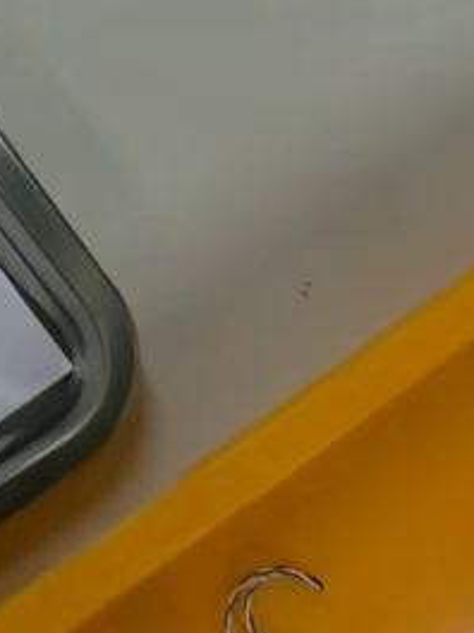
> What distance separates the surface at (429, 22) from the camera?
35.5 centimetres
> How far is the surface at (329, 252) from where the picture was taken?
34.2 centimetres
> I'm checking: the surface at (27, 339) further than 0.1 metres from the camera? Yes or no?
yes
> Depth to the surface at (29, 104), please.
32.8 centimetres
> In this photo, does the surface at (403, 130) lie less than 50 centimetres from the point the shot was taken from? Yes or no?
yes
